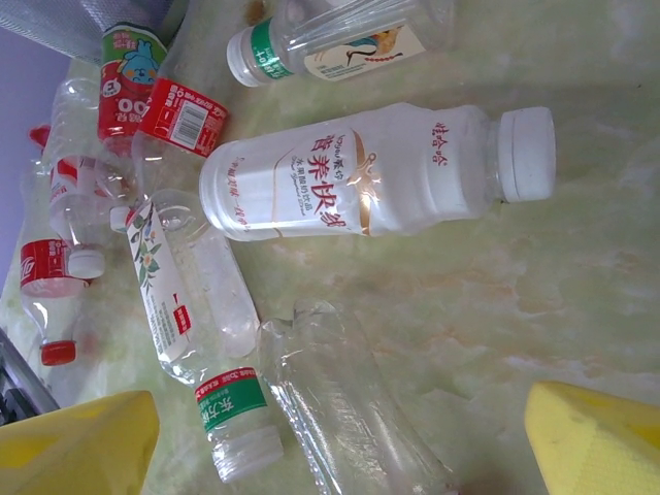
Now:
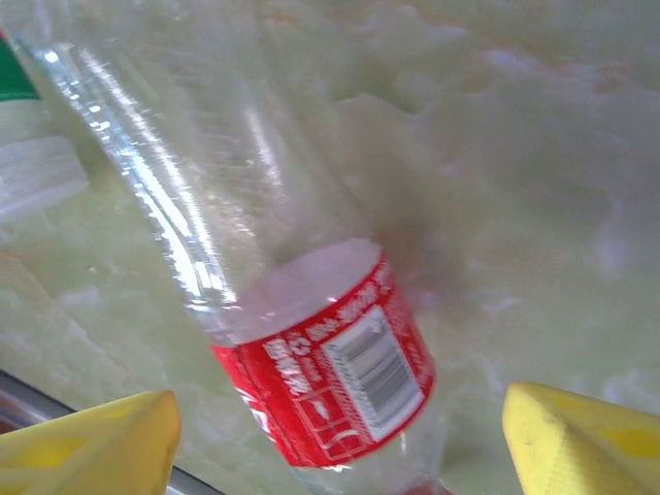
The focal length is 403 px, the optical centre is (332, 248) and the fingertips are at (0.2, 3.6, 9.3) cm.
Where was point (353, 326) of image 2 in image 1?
out of view
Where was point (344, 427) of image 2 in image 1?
out of view
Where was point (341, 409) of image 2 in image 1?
out of view
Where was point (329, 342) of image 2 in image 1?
out of view
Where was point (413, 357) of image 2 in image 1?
out of view
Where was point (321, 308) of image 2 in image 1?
out of view
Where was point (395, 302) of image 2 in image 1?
out of view
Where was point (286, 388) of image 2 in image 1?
out of view
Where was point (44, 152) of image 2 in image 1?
[264, 435]
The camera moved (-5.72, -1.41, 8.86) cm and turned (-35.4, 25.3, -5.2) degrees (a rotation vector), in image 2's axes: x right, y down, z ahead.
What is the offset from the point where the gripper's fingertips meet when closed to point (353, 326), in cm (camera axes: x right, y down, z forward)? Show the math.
Match in image 1: out of view, so can't triangulate
Estimated depth ≈ 10.3 cm
Right of the camera = (x − centre x) × depth / focal length = (353 − 332) × 10.3 / 403 = 0.5 cm
Down from the camera = (y − centre y) × depth / focal length = (326 − 248) × 10.3 / 403 = 2.0 cm
From the fingertips = (right, down, depth) − fingertips = (0.5, 2.0, 10.3) − (0.2, 3.6, 9.3) = (0.3, -1.6, 1.0) cm
Between the fingers? no
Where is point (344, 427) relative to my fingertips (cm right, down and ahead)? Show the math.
Match in image 1: out of view, so can't triangulate
Estimated depth ≈ 10.8 cm
Right of the camera = (x − centre x) × depth / focal length = (344 − 332) × 10.8 / 403 = 0.3 cm
Down from the camera = (y − centre y) × depth / focal length = (427 − 248) × 10.8 / 403 = 4.8 cm
From the fingertips = (right, down, depth) − fingertips = (0.3, 4.8, 10.8) − (0.2, 3.6, 9.3) = (0.1, 1.2, 1.5) cm
Between the fingers? maybe
